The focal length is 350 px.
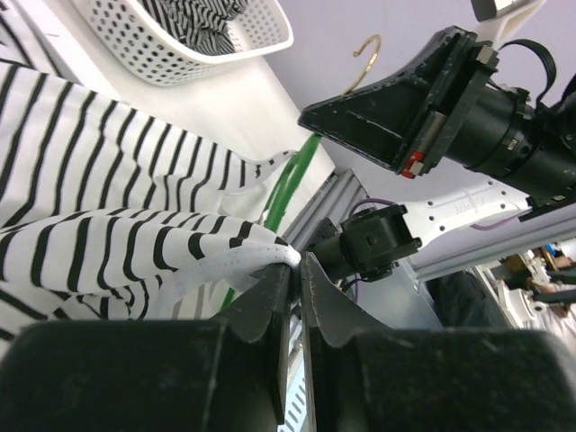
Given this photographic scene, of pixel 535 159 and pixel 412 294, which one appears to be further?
pixel 412 294

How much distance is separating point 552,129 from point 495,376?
0.896 ft

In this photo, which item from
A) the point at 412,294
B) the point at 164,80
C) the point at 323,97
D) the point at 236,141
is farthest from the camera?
the point at 412,294

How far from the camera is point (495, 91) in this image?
9.66 inches

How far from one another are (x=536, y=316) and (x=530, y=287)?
109 millimetres

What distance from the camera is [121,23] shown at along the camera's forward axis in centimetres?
35.5

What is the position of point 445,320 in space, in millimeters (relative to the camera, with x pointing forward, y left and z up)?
(813, -355, -243)

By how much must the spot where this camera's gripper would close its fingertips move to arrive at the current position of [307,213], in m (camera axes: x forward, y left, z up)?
(0.437, -0.024, 0.024)

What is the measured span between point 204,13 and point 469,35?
1.357ft

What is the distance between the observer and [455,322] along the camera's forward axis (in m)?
0.796

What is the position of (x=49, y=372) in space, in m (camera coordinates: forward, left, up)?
(0.031, 0.022, -0.014)

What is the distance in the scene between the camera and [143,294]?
0.859 ft

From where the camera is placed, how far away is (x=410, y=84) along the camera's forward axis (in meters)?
0.242

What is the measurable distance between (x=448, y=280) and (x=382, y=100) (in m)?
0.693

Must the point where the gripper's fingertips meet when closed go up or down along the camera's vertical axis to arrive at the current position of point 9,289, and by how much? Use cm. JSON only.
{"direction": "down", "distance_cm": 2.6}

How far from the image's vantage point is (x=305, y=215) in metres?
0.582

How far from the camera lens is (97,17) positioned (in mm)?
366

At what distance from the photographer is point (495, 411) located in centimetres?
2.9

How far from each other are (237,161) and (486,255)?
60.4 centimetres

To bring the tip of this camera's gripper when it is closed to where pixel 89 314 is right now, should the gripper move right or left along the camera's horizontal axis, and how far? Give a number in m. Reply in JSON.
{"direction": "left", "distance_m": 0.148}

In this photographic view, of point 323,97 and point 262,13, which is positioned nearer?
point 262,13

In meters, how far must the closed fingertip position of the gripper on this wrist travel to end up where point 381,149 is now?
0.150

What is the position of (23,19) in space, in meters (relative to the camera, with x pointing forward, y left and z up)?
(0.323, 0.249, 0.183)

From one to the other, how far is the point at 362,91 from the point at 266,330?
0.733ft

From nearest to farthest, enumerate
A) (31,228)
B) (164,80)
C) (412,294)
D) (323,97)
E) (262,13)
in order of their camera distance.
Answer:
(31,228) < (164,80) < (262,13) < (323,97) < (412,294)

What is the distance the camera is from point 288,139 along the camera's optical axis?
632mm
